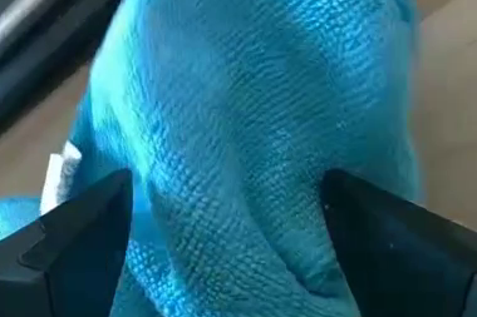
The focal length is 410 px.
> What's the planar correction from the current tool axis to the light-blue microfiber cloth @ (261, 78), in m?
0.007 to the right; 0.032 up
